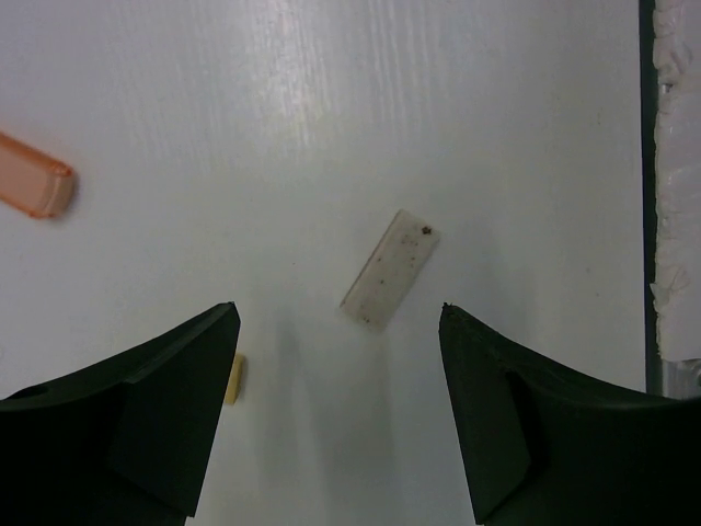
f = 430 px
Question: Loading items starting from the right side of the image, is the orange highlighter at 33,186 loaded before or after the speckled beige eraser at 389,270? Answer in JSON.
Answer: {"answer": "after"}

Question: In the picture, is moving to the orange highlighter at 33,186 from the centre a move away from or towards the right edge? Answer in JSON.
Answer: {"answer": "away from"}

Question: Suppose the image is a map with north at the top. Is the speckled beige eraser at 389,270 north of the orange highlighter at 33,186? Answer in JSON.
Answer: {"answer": "no"}

